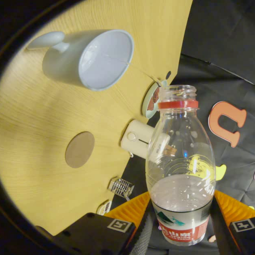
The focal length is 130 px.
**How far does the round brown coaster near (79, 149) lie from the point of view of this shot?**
around 33.1 centimeters

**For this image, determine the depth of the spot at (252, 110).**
around 69.9 centimeters

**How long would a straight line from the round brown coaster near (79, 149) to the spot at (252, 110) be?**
around 118.6 centimeters

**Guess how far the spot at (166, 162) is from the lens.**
around 8.5 centimeters

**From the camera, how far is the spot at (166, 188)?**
around 8.3 centimeters

